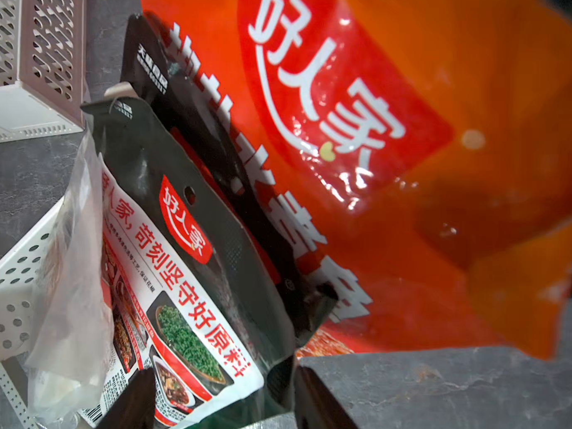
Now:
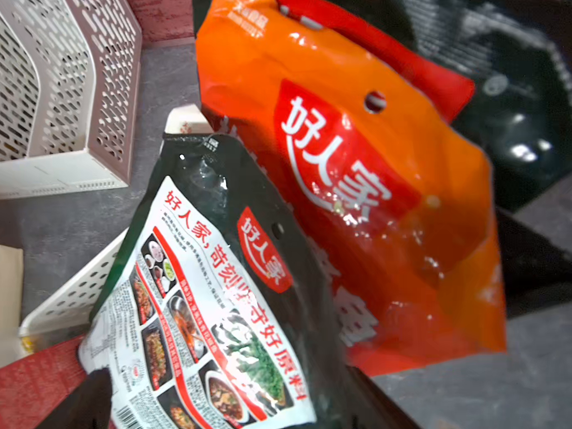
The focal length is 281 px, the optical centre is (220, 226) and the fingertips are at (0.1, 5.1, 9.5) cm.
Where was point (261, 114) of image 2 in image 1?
[221, 15]
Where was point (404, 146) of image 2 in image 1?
[437, 47]
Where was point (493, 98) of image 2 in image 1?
out of view
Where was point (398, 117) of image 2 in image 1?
out of view
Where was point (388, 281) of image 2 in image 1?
[390, 252]
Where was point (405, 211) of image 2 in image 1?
[423, 156]
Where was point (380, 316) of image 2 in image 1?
[375, 294]
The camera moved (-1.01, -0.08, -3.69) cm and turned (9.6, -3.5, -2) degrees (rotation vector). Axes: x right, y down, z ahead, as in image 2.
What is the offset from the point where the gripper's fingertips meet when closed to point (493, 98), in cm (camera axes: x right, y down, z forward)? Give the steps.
Match in image 1: out of view, so can't triangulate
Estimated depth: about 11.8 cm
Right of the camera: about 11.5 cm
Down from the camera: about -5.0 cm
From the fingertips = (right, down, depth) - fingertips = (11.5, -5.0, 11.8) - (0.1, 5.1, 9.5) = (11.4, -10.1, 2.3) cm
Between the fingers? no
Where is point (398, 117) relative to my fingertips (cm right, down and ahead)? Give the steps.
Match in image 1: out of view, so can't triangulate
Estimated depth: about 10.6 cm
Right of the camera: about 6.7 cm
Down from the camera: about -3.8 cm
From the fingertips = (right, down, depth) - fingertips = (6.7, -3.8, 10.6) - (0.1, 5.1, 9.5) = (6.6, -8.9, 1.1) cm
Between the fingers? no
